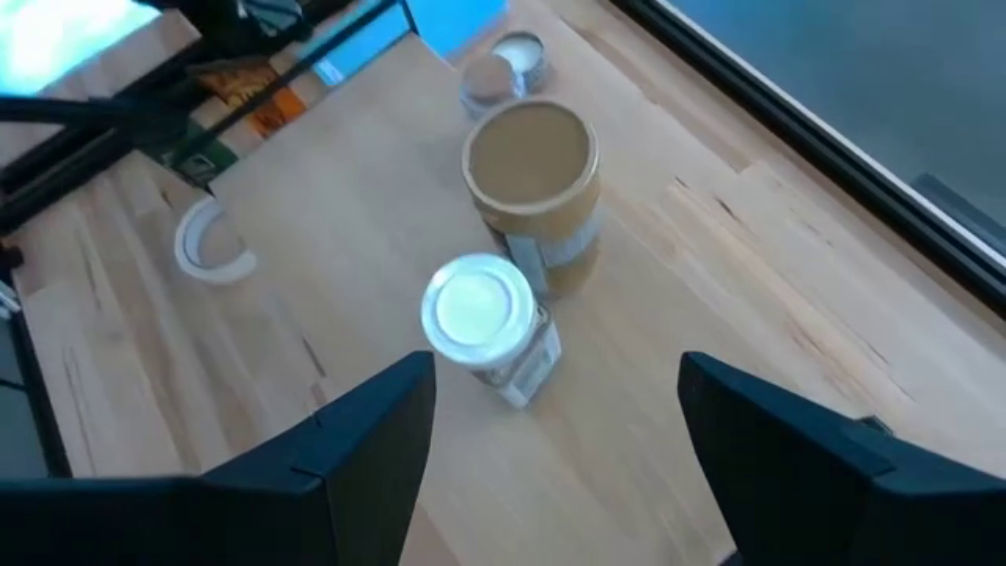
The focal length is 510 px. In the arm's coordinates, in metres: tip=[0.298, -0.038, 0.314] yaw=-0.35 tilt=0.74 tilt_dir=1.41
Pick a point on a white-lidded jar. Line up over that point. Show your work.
White-lidded jar: pixel (491, 329)
Going straight down, the gripper lands at: (589, 440)
Gap right in the picture ≈ -0.030 m
Gap up in the picture ≈ 0.029 m
Picture right, in the arm's axes = (cos(yaw), sin(yaw)) = (cos(-0.35), sin(-0.35)) = (0.939, -0.343)
Picture up, in the arm's axes = (-sin(yaw), cos(yaw)) = (0.343, 0.939)
Move = gap right · picture right + gap up · picture up = -0.030 · (0.939, -0.343) + 0.029 · (0.343, 0.939) = (-0.018, 0.038) m
Goal = tip + move = (0.298, -0.038) + (-0.018, 0.038) = (0.280, 0.000) m
Length of the move = √((-0.018)² + 0.038²) = 0.042 m
Already lined up (within 0.02 m)? 0.042 ≥ 0.02, so no
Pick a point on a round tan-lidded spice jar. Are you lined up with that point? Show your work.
Round tan-lidded spice jar: pixel (528, 158)
Going straight down, the gripper lands at: (589, 440)
Gap right in the picture ≈ -0.017 m
Gap up in the picture ≈ 0.104 m
Picture right, in the arm's axes = (cos(yaw), sin(yaw)) = (cos(-0.35), sin(-0.35)) = (0.939, -0.343)
Picture up, in the arm's axes = (-sin(yaw), cos(yaw)) = (0.343, 0.939)
Move = gap right · picture right + gap up · picture up = -0.017 · (0.939, -0.343) + 0.104 · (0.343, 0.939) = (0.020, 0.103) m
Goal = tip + move = (0.298, -0.038) + (0.020, 0.103) = (0.318, 0.065) m
Length of the move = √(0.020² + 0.103²) = 0.105 m
Lined up (within 0.02 m)? 0.105 ≥ 0.02, so no
